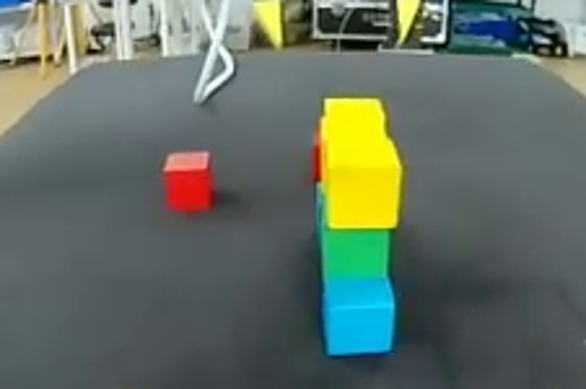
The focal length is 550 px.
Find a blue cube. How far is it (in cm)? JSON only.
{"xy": [359, 307], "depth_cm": 23.8}
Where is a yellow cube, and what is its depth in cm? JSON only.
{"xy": [359, 164], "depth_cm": 22.1}
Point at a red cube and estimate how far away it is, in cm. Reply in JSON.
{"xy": [185, 172], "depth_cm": 35.3}
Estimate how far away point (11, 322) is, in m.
0.250
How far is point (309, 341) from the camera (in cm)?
25.8
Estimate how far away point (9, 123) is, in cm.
263.3
